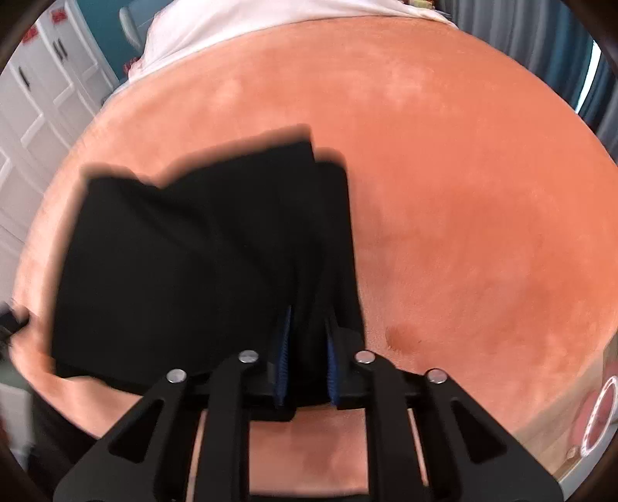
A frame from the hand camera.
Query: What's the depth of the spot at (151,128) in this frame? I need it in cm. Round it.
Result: Somewhere near 33 cm.
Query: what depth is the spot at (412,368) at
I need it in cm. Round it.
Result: About 12 cm.
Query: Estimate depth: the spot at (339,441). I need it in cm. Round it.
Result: Around 11 cm.
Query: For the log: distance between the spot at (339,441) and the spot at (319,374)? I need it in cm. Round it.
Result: approx 5 cm
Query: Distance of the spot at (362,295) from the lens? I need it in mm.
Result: Approximately 146 mm.
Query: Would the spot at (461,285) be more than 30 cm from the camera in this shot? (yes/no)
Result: no
